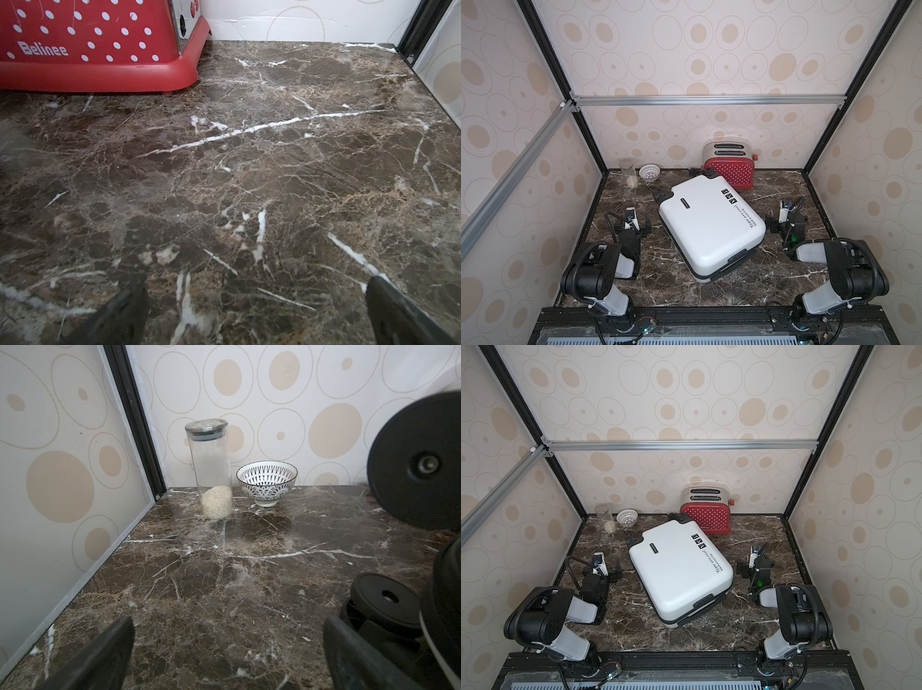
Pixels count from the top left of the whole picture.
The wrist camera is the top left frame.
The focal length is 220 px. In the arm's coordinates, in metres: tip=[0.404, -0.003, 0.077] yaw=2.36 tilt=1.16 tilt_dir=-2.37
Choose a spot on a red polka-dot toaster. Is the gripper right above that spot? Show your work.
Red polka-dot toaster: pixel (58, 23)
Where the gripper would land: (253, 315)
Gap right in the image ≈ -0.185 m
Gap up in the image ≈ 0.200 m
Image right, in the arm's axes = (cos(yaw), sin(yaw)) = (cos(2.36), sin(2.36)) = (-0.710, 0.704)
Image up, in the arm's axes = (-sin(yaw), cos(yaw)) = (-0.704, -0.710)
Move = gap right * image right + gap up * image up = -0.185 * (-0.710, 0.704) + 0.200 * (-0.704, -0.710) = (-0.009, -0.272) m
Goal = tip + move = (0.404, -0.003) + (-0.009, -0.272) = (0.395, -0.275) m
Length of the move = sqrt((-0.009)^2 + (-0.272)^2) = 0.272 m
Lined up (within 0.02 m)? 0.272 >= 0.02, so no
